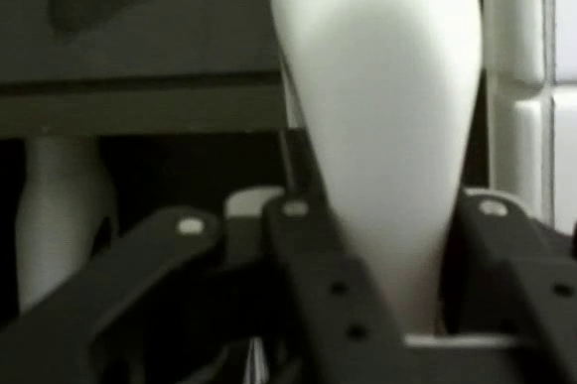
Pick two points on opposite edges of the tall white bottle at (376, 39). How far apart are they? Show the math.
True size: about 3.6 cm
Opposite edges: (279, 41), (479, 38)
Apparent size = sqrt((479 - 279)^2 + (41 - 38)^2) = 200 px
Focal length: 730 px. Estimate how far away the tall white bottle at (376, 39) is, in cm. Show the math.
Distance from the camera = focal length * true size / apparent size = 730 * 3.6 / 200 = 13.1 cm
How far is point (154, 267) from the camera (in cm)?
10.8
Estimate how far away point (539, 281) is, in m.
0.099
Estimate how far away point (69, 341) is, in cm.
9.3
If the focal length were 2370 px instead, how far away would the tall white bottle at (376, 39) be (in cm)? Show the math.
Distance from the camera = focal length * true size / apparent size = 2370 * 3.6 / 200 = 42.7 cm
